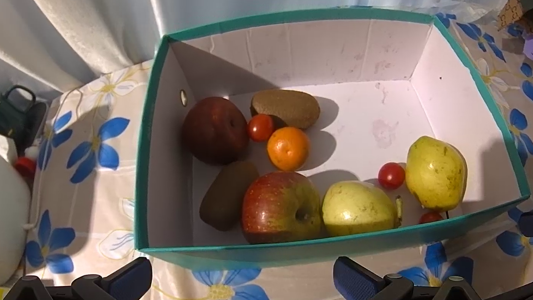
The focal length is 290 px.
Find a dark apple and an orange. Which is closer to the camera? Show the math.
Dark apple: pixel (281, 204), depth ≈ 19.5 cm
Orange: pixel (288, 147), depth ≈ 25.0 cm
Compare the depths: 19.5 < 25.0
Answer: dark apple
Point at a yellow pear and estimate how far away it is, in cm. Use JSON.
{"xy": [435, 168], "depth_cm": 20.0}
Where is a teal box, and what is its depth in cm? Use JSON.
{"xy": [389, 77], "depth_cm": 29.5}
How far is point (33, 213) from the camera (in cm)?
31.9
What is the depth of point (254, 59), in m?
0.276
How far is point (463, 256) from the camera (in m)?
0.214
